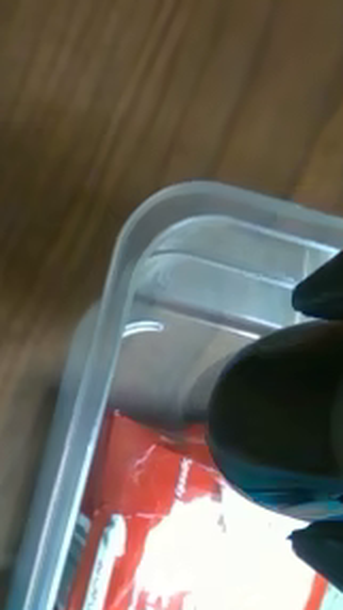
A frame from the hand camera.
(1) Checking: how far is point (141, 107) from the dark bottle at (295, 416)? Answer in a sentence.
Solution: It comes to 18.3 cm.
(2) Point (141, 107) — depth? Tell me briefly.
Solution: Around 25.8 cm.
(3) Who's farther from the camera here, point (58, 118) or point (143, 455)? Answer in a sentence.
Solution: That would be point (58, 118).
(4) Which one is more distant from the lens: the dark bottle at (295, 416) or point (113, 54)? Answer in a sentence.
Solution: I'd go with point (113, 54).
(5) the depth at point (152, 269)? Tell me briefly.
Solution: About 25.1 cm.
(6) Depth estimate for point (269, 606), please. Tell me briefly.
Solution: Close to 20.9 cm.
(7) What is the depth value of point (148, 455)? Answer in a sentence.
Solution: It's 20.3 cm away.
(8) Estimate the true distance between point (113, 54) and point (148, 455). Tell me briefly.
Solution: Around 14.2 cm.
